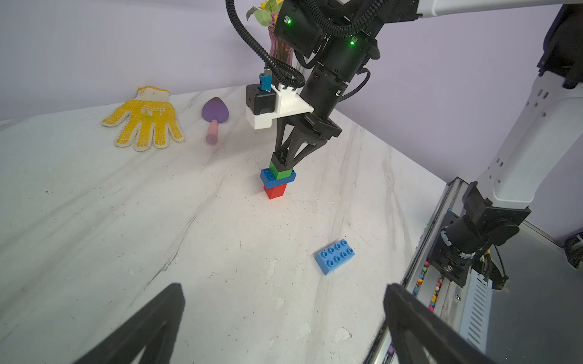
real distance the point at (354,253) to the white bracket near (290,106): 260 mm.
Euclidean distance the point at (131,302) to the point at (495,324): 582 mm.
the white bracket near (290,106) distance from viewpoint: 283 mm.
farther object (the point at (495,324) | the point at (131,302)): The point at (495,324).
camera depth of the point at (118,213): 328 mm.
